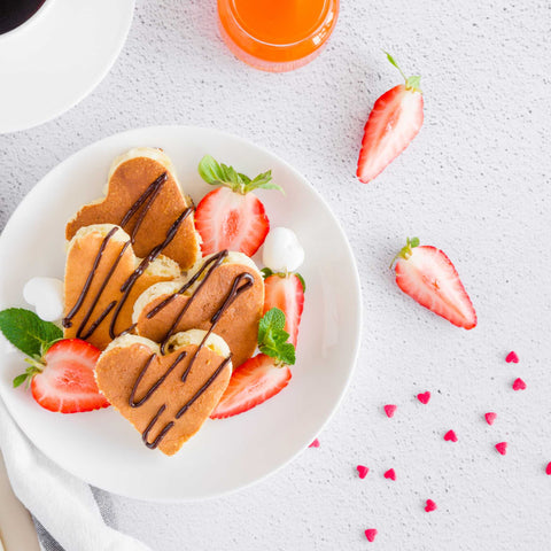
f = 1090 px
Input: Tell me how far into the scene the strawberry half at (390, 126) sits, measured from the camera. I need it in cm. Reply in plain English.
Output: Estimated at 59.6 cm.
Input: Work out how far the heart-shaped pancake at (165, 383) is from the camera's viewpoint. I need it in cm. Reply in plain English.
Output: Depth: 56.8 cm.
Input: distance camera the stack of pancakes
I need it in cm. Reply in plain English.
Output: Close to 55.7 cm.
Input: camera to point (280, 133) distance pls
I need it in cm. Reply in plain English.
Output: Depth: 60.5 cm.
